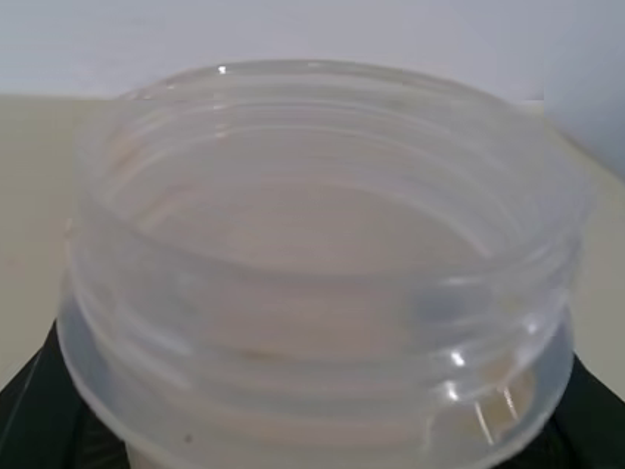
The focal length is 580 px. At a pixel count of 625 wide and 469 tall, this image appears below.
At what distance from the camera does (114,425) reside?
0.063m

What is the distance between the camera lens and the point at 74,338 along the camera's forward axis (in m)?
0.067

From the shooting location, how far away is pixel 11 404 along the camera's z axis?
60mm

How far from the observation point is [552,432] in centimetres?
6.6

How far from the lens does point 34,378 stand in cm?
6.3

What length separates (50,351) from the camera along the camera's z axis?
0.066m

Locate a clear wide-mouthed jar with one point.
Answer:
[320,310]

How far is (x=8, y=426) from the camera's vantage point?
58 mm
